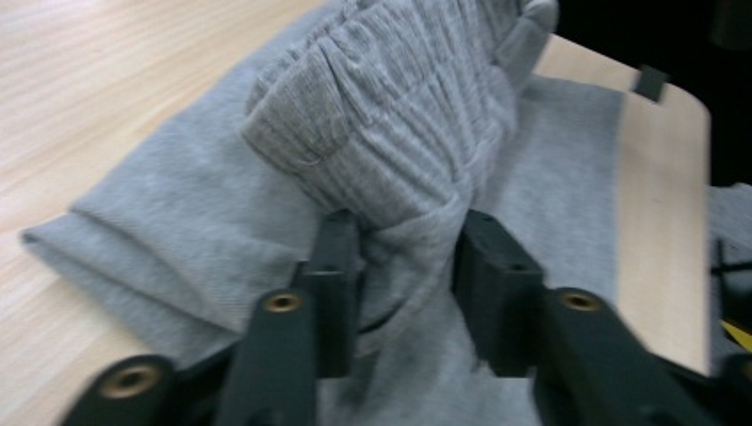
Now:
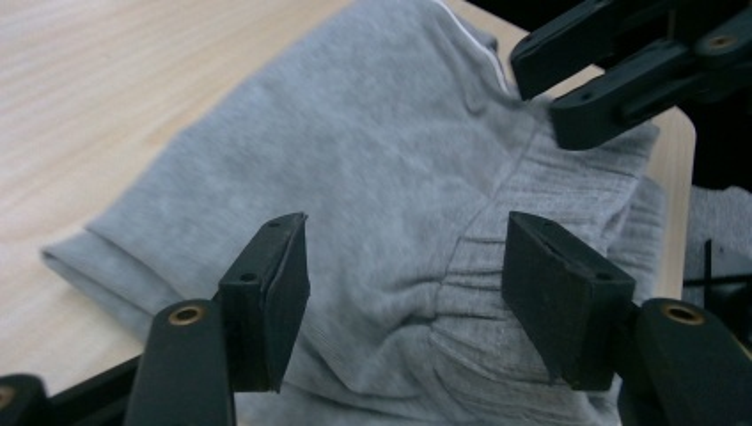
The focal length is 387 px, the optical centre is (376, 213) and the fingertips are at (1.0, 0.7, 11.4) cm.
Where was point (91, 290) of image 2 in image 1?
[76, 275]
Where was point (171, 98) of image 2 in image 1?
[162, 90]
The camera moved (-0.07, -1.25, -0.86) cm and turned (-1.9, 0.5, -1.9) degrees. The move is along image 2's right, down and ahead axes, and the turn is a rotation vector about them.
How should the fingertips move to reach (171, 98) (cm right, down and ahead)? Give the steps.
Match in image 1: (162, 90)
Lens distortion: small
Corrected for the turn = (162, 90) rotated by (1.9, -0.5, 1.9) degrees = (160, 68)
Disparity in y = 68 - 98 = -30 px
Pixels from centre = 68 - 213 = -145 px
Depth = (focal length * move down - pixels from centre * move ahead) / disparity = (387 * (-1.25) - (-145) * (-0.86)) / (-30) = (-483.75 - 124.7) / (-30) = -608.45 / (-30) = 20.3 cm
Right of the camera: about -10.9 cm
Down from the camera: about -6.1 cm
Offset = (right, down, depth) - fingertips = (-10.9, -6.1, 20.3) - (1.0, 0.7, 11.4) = (-11.9, -6.8, 8.9) cm
Between the fingers? no
